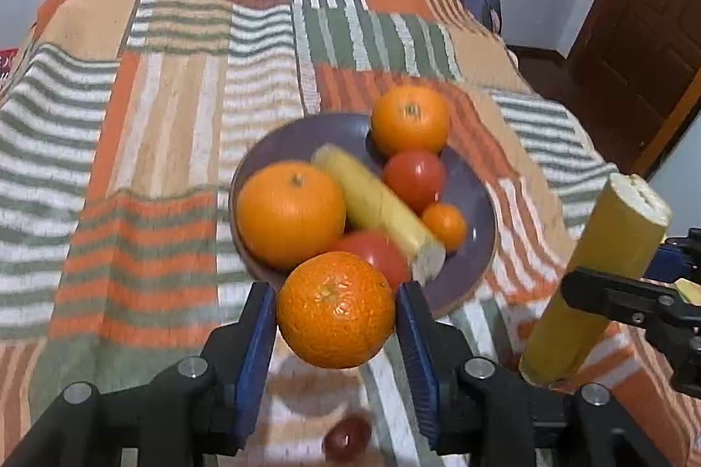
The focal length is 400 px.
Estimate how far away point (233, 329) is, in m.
0.094
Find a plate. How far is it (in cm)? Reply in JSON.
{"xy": [473, 266], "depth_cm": 25.6}
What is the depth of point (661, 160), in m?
1.018
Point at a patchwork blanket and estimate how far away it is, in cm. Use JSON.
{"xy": [144, 163], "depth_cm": 28.4}
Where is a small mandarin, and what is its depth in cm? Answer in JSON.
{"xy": [444, 226], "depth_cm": 25.3}
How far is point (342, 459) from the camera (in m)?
0.161
